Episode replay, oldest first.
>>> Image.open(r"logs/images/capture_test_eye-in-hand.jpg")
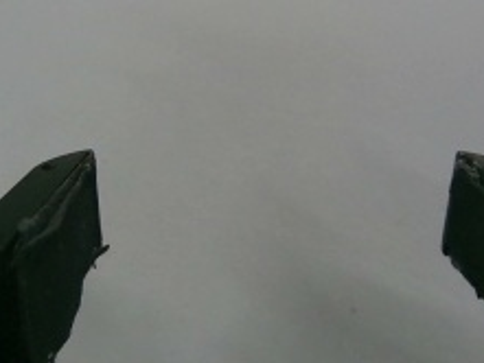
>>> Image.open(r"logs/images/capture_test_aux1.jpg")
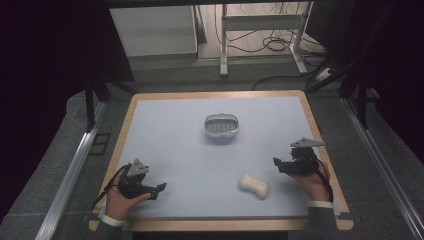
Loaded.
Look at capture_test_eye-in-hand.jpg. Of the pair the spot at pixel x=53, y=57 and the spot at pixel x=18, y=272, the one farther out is the spot at pixel x=53, y=57.
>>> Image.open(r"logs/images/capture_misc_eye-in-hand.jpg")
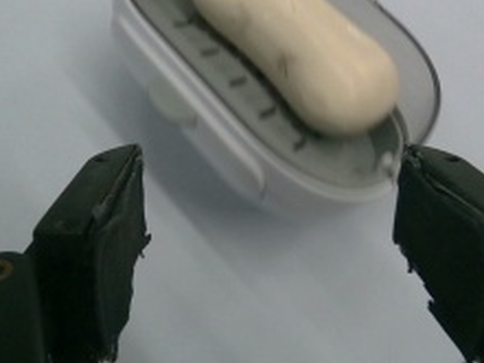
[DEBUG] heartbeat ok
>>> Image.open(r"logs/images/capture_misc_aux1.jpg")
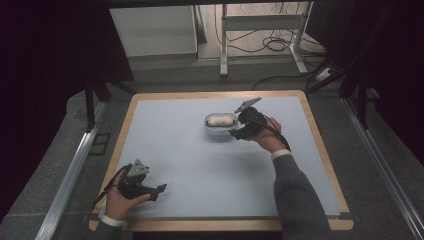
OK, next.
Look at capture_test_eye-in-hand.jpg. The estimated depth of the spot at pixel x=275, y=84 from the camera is 17.7 cm.
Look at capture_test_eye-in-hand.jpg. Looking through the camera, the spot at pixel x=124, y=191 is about 15.7 cm away.
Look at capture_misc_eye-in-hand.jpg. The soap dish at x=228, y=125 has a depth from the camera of 15.5 cm.
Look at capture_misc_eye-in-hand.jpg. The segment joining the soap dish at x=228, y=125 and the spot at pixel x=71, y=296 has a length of 9.3 cm.
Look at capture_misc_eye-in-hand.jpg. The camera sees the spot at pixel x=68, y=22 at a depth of 22.6 cm.
